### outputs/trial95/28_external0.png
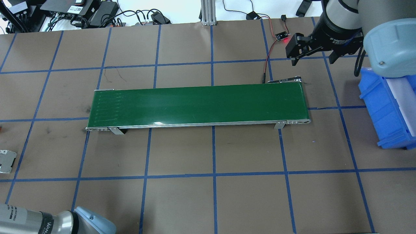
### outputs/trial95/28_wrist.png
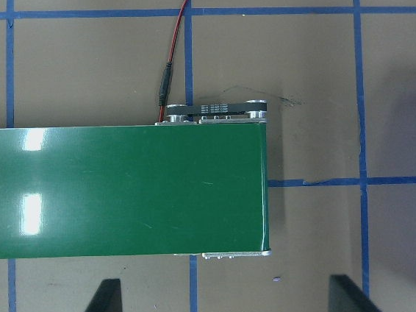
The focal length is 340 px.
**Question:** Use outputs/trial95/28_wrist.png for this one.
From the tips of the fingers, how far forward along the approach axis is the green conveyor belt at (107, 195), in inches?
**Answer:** 9.4 inches

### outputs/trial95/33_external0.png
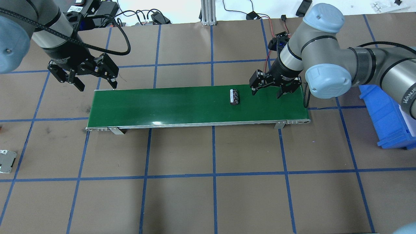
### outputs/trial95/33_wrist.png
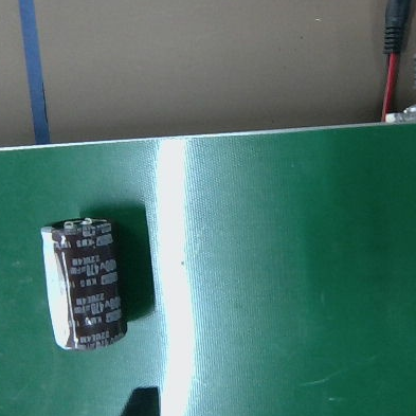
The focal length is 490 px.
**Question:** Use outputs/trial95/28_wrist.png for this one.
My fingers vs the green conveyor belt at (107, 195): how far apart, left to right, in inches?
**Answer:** 4.7 inches left

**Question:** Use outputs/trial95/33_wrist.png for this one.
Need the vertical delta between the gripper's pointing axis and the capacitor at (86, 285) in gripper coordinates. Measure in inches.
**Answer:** 1.0 inches up

